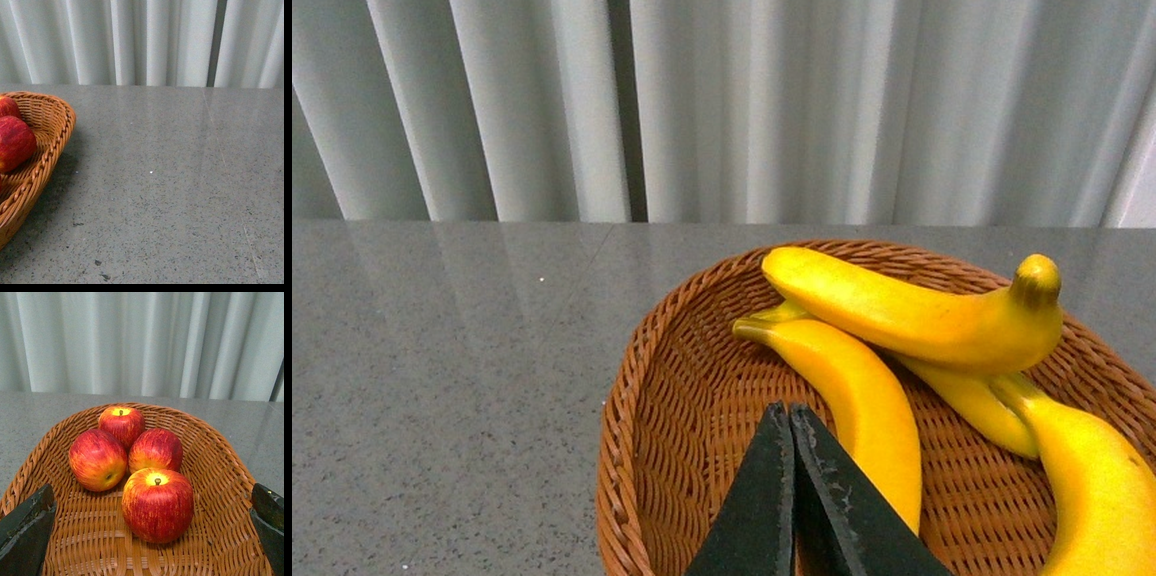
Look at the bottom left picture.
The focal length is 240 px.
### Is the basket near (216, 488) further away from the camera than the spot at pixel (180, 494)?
Yes.

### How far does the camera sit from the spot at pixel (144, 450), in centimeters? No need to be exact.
About 27 centimeters.

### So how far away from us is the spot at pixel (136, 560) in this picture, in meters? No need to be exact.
About 0.22 meters.

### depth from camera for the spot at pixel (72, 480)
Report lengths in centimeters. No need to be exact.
About 30 centimeters.

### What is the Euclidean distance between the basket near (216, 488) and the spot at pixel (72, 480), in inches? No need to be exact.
About 7 inches.

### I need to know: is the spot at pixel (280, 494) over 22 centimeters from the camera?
Yes.

